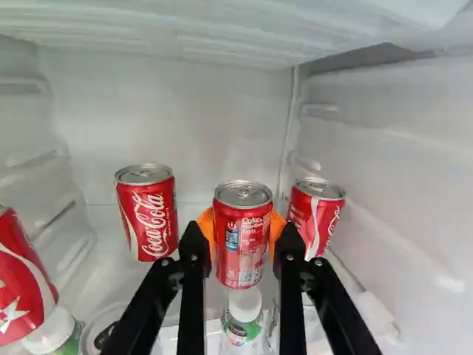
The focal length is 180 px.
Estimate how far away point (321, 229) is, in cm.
18.6
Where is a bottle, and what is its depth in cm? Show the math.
Location: (242, 318)
Endpoints: (221, 320), (262, 321)
Apparent span = √((262 − 221)² + (321 − 320)²) = 41 px
Physical span ≈ 5.0 cm
Depth = focal length × physical span / apparent span = 180 × 5.0 / 41 = 22.0 cm
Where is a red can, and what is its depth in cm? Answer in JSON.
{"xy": [145, 186], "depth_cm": 16.9}
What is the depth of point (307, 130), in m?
0.297
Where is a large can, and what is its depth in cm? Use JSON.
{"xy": [250, 218], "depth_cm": 13.9}
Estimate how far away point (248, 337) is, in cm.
20.4
